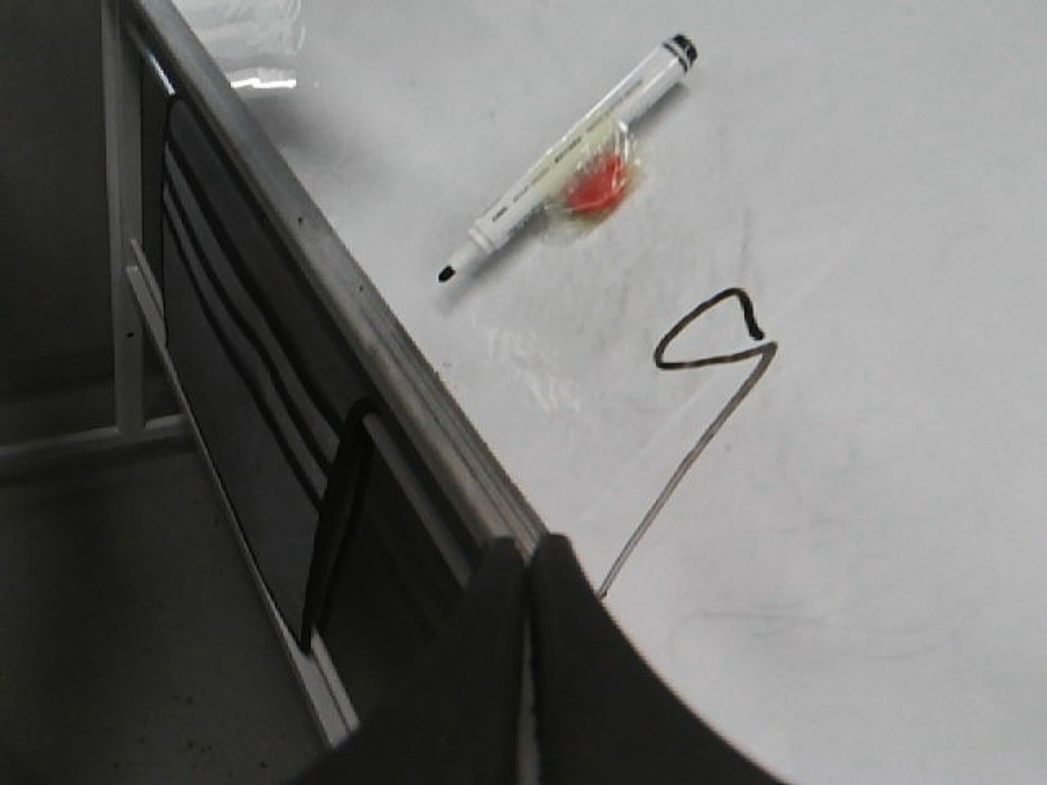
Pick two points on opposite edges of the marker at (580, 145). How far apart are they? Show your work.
True size ≈ 14.6 cm
Opposite edges: (439, 280), (689, 43)
Apparent size = √((689 - 439)² + (280 - 43)²) = 344 px
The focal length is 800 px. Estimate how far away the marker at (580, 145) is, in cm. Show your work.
Depth = focal length · true size / apparent size = 800 · 14.6 / 344 = 34.0 cm
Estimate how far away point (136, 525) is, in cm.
118.1
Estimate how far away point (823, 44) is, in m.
0.31
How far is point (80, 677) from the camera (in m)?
1.01
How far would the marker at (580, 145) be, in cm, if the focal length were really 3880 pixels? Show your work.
Depth = focal length · true size / apparent size = 3880 · 14.6 / 344 = 164.7 cm
